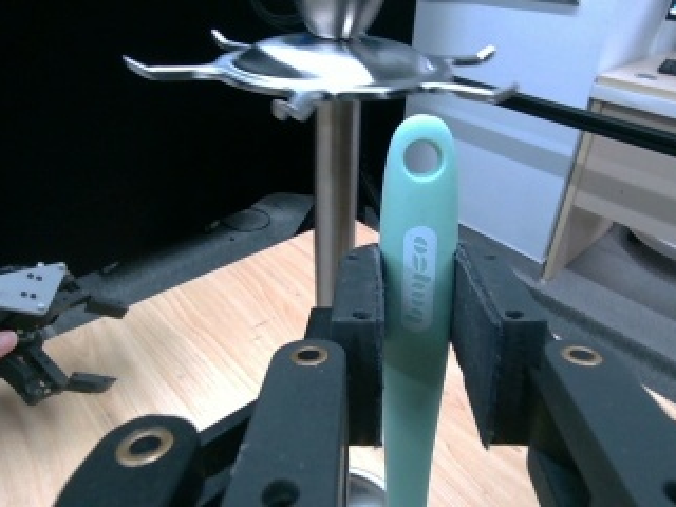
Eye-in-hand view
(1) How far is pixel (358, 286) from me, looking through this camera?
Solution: 3.4 in
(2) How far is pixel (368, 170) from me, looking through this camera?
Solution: 73.0 in
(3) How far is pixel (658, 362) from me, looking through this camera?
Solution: 51.8 in
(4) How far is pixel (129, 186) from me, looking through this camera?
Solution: 63.4 in
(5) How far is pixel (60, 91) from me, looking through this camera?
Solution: 52.9 in
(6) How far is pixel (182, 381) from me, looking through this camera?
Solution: 21.7 in
